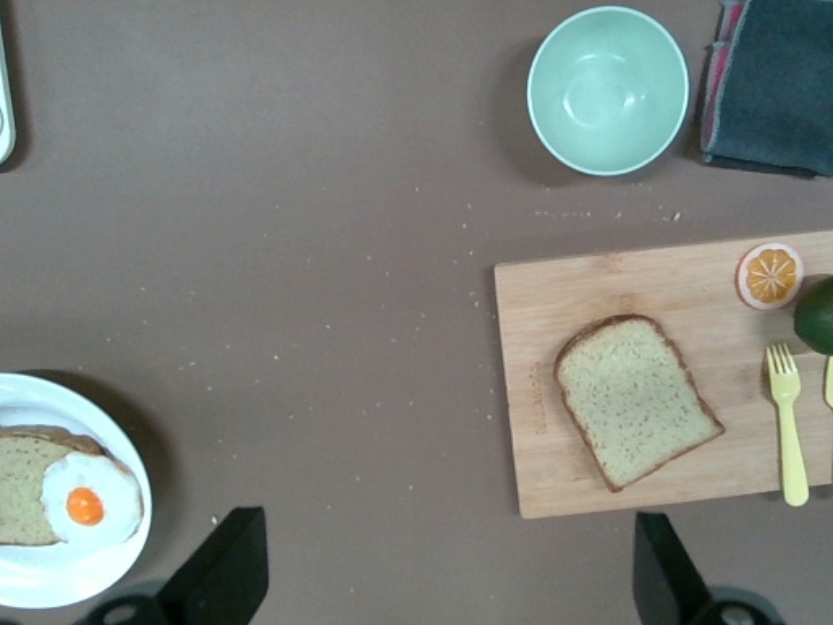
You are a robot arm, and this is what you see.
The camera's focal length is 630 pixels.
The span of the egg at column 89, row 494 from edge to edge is 88 mm.
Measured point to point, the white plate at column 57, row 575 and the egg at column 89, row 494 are 101 mm apart.
